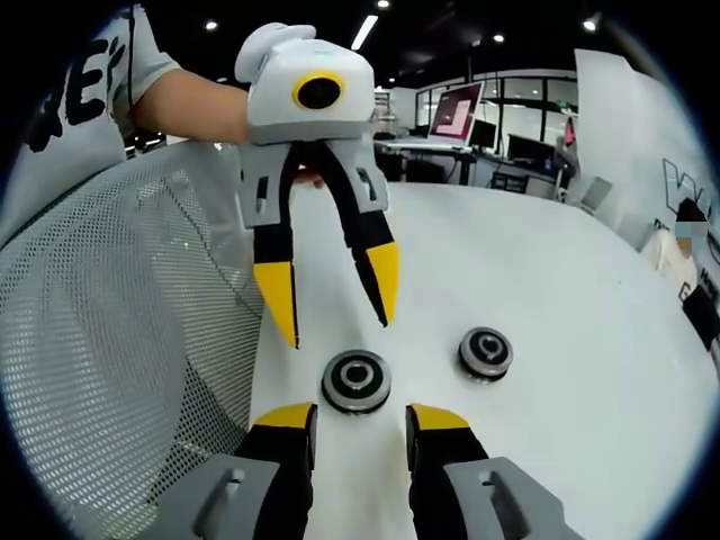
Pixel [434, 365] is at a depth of 0.163 m.
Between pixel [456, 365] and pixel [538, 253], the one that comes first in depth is pixel [456, 365].
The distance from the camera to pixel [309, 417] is 0.090 m.
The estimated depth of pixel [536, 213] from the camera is 0.493 m.
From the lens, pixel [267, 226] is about 0.122 m away.
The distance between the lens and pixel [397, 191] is 0.509 m.
